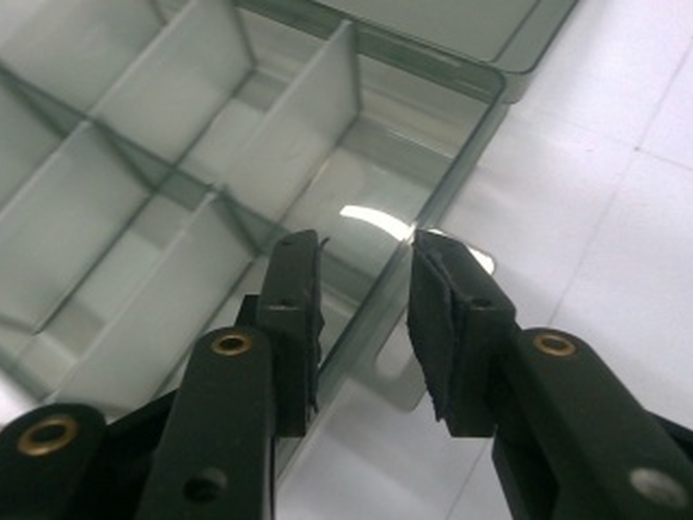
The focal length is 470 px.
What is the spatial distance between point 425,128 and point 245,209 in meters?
0.078

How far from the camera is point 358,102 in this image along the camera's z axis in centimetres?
16.4

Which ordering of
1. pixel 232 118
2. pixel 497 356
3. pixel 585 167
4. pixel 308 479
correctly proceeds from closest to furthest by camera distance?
pixel 497 356 < pixel 308 479 < pixel 585 167 < pixel 232 118

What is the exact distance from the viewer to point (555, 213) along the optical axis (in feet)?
0.495

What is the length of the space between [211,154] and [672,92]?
16.1 cm

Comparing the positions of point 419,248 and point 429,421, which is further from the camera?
point 429,421

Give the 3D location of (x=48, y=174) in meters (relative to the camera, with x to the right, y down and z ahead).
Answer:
(-0.083, -0.024, 0.127)

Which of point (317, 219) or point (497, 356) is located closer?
point (497, 356)

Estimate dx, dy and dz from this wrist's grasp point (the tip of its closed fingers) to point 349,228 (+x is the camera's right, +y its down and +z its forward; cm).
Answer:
(-0.3, -1.7, 4.3)

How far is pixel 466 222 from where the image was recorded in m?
0.153

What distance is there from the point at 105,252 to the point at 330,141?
87 millimetres

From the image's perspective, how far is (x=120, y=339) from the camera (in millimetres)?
112

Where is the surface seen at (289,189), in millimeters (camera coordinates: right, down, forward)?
(-19, -23, 153)

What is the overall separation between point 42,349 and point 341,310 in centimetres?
10.0

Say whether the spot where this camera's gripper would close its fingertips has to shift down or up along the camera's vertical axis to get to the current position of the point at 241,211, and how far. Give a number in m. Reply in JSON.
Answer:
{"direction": "up", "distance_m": 0.019}

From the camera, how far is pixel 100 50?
0.565ft

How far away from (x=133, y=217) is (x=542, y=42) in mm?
162

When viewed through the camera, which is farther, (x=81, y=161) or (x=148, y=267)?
(x=148, y=267)

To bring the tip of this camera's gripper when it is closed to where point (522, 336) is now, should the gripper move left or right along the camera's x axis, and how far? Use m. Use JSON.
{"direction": "right", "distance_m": 0.022}

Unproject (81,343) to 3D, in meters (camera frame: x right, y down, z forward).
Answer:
(-0.087, 0.027, 0.151)

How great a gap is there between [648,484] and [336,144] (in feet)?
0.456

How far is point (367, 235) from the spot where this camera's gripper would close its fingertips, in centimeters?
4.4

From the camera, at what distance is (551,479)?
2.39 inches

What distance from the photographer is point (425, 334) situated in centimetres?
9.0

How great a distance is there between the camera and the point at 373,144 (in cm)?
16.6

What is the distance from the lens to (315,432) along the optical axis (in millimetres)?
134

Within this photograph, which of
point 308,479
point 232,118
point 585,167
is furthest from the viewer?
point 232,118
